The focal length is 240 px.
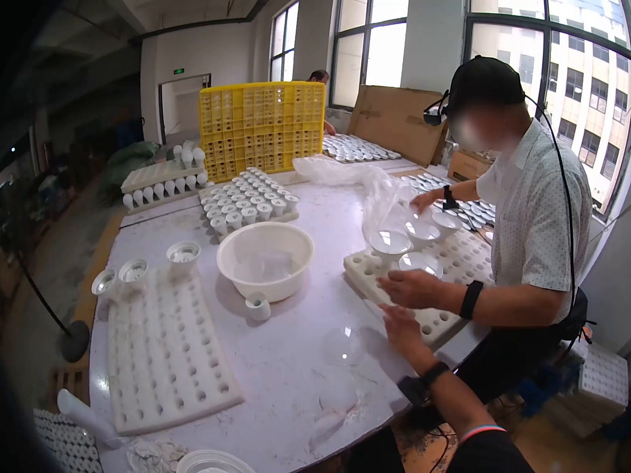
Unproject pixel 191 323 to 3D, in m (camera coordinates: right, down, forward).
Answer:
(-0.340, 0.230, 0.564)

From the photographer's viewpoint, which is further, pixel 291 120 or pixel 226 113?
pixel 291 120

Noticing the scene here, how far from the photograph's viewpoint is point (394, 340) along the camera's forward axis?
45.3 cm

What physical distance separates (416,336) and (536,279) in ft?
0.862

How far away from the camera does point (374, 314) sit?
0.633 meters

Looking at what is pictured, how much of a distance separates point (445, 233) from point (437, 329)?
17.04 inches

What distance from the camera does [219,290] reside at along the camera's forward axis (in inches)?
27.72

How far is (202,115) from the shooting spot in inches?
45.66

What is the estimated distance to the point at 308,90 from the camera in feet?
4.404

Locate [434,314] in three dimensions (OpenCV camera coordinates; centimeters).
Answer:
(29.6, 20.2, 54.0)

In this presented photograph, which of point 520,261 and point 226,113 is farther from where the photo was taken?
point 226,113

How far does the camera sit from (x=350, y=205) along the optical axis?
1.166 m

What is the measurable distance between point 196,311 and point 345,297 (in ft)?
1.440

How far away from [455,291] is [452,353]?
0.262 m

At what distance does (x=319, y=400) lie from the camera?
43.5 cm

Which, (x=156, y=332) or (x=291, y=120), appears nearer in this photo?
(x=156, y=332)

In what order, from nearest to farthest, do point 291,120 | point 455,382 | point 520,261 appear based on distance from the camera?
point 455,382
point 520,261
point 291,120

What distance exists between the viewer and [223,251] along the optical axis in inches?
27.76

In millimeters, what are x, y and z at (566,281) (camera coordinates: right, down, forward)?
(408, 77, 230)

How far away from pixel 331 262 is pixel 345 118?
2.875m

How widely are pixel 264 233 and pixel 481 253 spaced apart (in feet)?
2.566

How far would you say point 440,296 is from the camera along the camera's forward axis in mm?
384

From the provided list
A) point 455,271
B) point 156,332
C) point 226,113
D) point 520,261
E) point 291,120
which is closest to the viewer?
point 520,261
